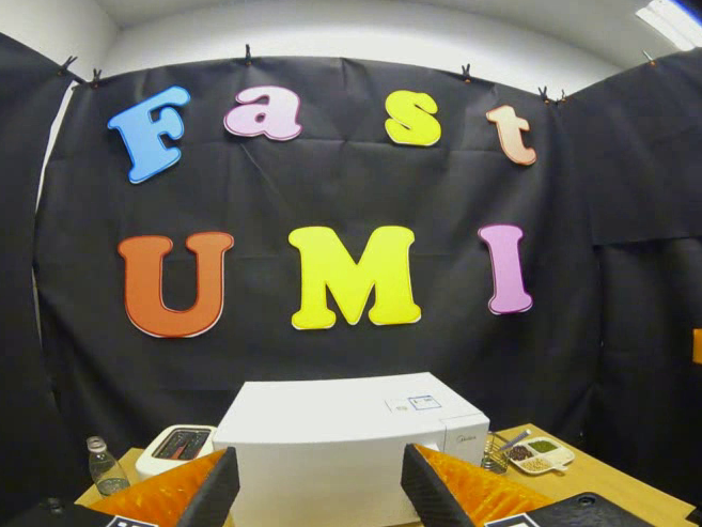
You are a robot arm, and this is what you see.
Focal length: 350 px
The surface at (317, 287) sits 0.845 metres from the camera.
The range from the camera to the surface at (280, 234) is 0.845 metres.
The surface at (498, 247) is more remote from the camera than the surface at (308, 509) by 0.554 metres.
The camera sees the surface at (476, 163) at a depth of 0.967 metres.
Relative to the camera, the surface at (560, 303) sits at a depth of 0.891 metres.
